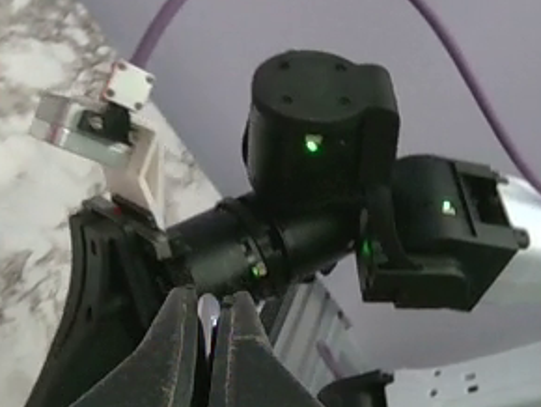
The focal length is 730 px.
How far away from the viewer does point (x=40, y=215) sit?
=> It's about 22.6 in away.
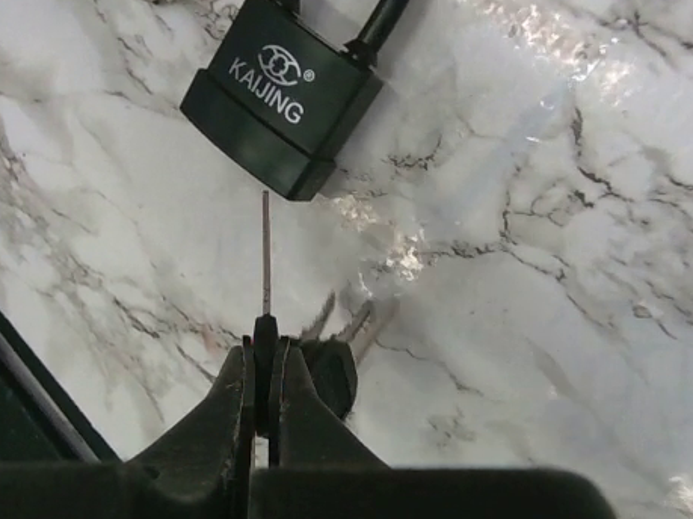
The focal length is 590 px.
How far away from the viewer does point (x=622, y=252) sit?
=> It's about 7.1 in away.
